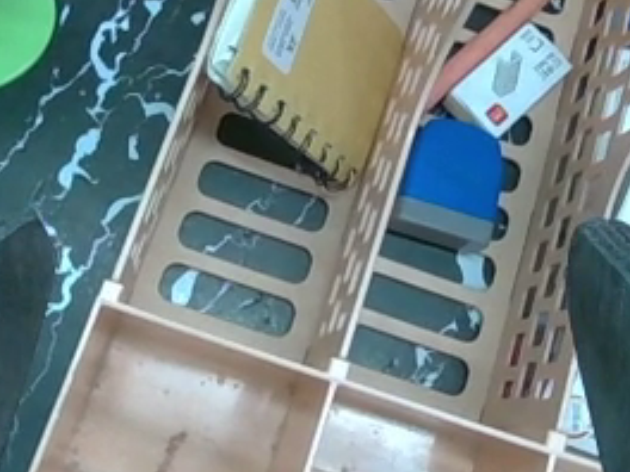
From the camera, point (511, 368) is more distant than point (320, 401) by 68 mm.
Point (320, 401) lies at a distance from point (256, 48) of about 127 mm.
The real-world distance between point (156, 125) and point (194, 44) is approximately 42 mm.
As far as I can tell, point (220, 332) is 401 mm from the camera.
As far as I can tell, point (194, 44) is 424 mm from the camera.
